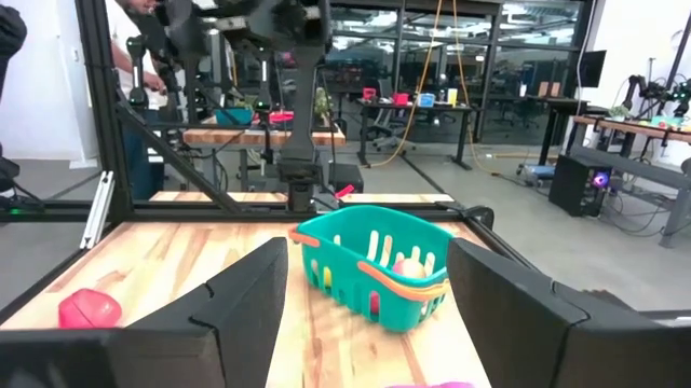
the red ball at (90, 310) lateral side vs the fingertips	Left.
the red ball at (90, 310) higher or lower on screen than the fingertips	Lower.
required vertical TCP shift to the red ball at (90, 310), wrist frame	0.203 m down.
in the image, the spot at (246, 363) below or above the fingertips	Below.
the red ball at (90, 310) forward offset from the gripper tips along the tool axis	0.218 m.
